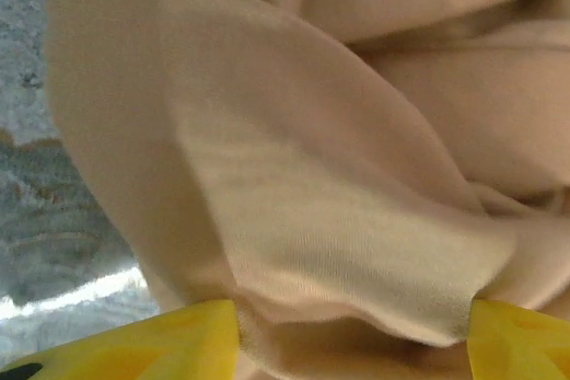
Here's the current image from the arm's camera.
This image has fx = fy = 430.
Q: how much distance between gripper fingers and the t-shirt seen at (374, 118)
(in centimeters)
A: 4.5 cm
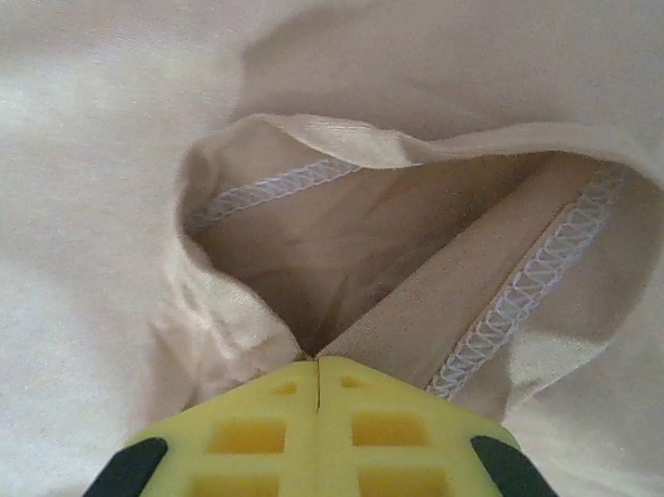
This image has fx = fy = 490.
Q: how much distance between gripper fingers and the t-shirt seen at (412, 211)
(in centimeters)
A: 4.1 cm
